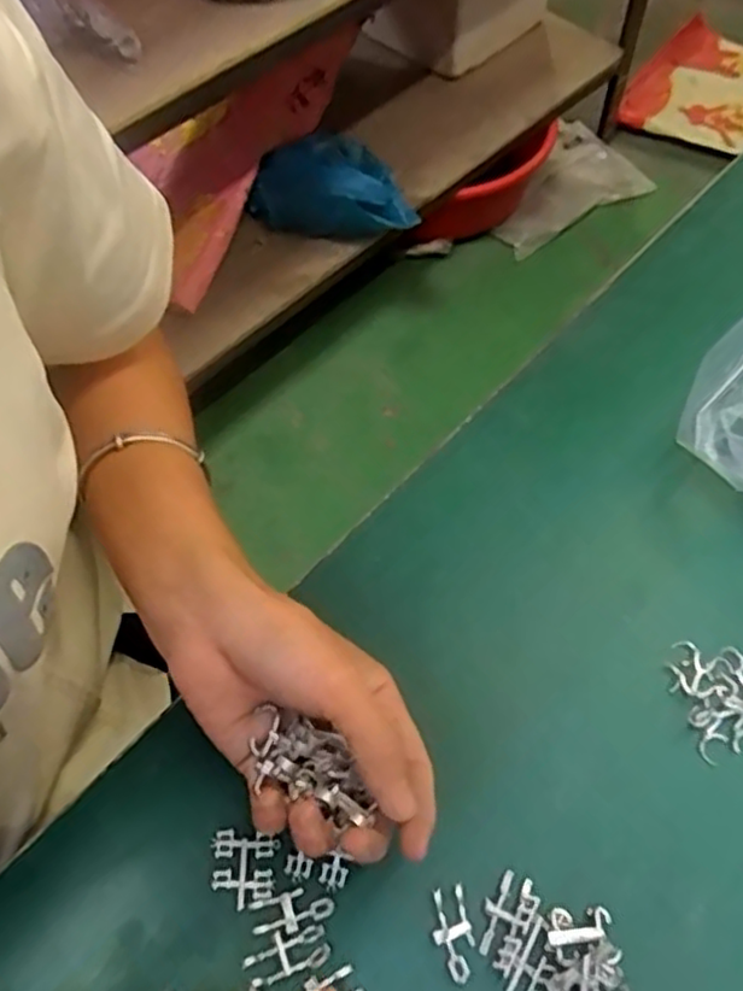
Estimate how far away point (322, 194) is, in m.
1.190
